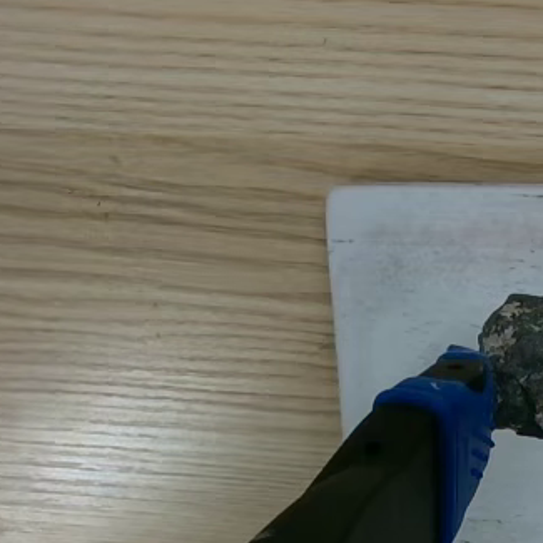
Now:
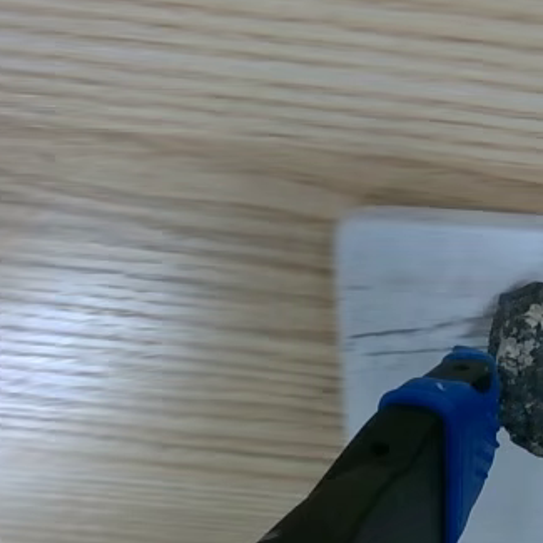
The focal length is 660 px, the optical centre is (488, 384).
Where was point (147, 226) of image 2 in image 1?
[184, 210]
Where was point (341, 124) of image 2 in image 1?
[332, 121]
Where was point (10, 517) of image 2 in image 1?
[59, 478]
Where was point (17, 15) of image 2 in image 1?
[100, 55]
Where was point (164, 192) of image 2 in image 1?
[198, 182]
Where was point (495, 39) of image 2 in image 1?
[445, 49]
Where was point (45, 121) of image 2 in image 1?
[113, 131]
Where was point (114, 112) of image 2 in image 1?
[164, 122]
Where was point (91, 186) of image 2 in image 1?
[143, 180]
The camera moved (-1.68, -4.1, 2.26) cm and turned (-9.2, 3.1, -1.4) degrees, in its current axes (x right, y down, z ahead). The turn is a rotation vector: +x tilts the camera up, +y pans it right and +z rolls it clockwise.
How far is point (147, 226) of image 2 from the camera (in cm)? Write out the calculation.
In image 1: (184, 210)
Lens distortion: small
Without the rotation = (184, 210) rotated by (9.2, -3.1, 1.4) degrees = (126, 75)
Shift in y = 75 − 226 = -151 px
Pixels from centre = 75 − 384 = -309 px
Depth = (focal length × move down − pixels from centre × move ahead) ÷ shift = (660 × (-4.1) − (-309) × 2.26) ÷ (-151) = (-2706 − (-698.34)) ÷ (-151) = -2007.66 ÷ (-151) = 13.3 cm
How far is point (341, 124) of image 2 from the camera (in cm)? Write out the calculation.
In image 1: (332, 121)
Lens distortion: small
Without the rotation = (332, 121) rotated by (9.2, -3.1, 1.4) degrees = (287, -21)
Shift in y = -21 − 124 = -145 px
Pixels from centre = -21 − 384 = -405 px
Depth = (focal length × move down − pixels from centre × move ahead) ÷ shift = (660 × (-4.1) − (-405) × 2.26) ÷ (-145) = (-2706 − (-915.3)) ÷ (-145) = -1790.7 ÷ (-145) = 12.3 cm
